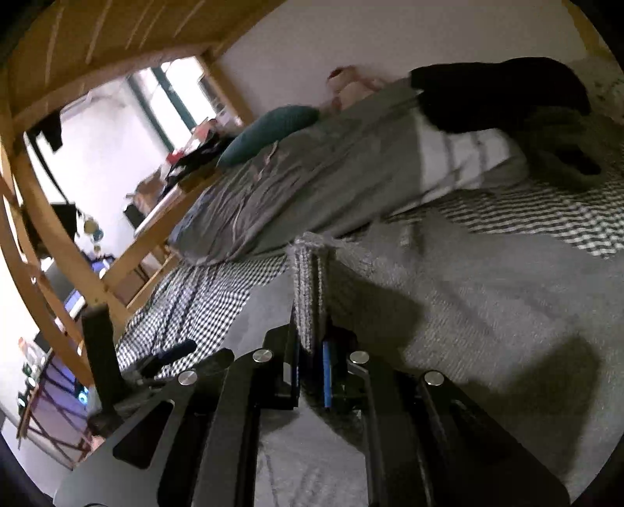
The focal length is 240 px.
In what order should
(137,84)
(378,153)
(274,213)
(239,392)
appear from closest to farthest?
(239,392)
(378,153)
(274,213)
(137,84)

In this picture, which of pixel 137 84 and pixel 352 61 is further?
pixel 137 84

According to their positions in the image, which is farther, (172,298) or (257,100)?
(257,100)

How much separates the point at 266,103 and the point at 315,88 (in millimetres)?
292

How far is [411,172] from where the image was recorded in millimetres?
348

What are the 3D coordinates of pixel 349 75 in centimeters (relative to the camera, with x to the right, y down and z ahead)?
(15.1, -72.1, 78.9)

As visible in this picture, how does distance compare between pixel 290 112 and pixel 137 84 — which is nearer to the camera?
pixel 290 112

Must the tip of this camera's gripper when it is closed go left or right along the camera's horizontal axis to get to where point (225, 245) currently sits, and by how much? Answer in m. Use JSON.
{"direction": "left", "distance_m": 0.240}

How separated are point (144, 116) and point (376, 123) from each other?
7.328ft

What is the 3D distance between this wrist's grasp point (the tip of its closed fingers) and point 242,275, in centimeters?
43.8

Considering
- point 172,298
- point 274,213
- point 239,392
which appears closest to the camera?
point 239,392

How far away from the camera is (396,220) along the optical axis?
0.364 m

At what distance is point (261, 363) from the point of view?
76mm

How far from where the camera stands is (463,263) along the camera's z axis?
21.4 cm

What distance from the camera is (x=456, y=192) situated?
1.117 feet

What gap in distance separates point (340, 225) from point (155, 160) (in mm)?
2106

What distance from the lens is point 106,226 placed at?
57.40 inches

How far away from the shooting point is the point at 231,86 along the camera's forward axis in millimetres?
1070

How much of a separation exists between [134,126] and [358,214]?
2.333 meters

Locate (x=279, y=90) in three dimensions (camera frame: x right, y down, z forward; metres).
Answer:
(-0.169, -0.813, 1.020)

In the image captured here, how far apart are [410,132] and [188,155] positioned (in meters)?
1.113

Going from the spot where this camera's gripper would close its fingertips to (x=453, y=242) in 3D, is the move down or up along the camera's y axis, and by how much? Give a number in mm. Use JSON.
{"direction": "up", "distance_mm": 46}

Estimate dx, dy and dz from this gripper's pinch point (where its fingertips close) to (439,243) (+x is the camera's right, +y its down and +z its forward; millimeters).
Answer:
(146, -46, 125)

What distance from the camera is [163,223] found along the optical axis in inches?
30.50

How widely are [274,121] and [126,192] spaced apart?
1.665 metres

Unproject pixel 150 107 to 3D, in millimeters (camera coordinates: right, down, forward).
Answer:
(-1489, -1325, 1546)

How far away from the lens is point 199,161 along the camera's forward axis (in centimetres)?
101.6
